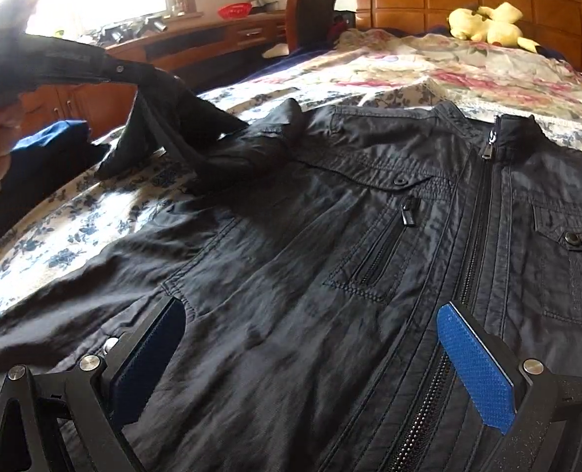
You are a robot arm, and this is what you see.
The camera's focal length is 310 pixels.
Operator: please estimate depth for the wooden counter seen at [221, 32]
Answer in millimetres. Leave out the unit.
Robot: 1236
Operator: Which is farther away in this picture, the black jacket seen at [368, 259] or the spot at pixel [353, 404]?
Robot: black jacket seen at [368, 259]
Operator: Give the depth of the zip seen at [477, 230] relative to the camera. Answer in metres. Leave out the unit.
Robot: 0.204
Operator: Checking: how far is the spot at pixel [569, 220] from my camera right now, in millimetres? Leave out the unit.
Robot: 186
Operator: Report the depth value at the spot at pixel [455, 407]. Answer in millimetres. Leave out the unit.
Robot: 105
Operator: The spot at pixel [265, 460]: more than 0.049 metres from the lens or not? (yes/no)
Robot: yes
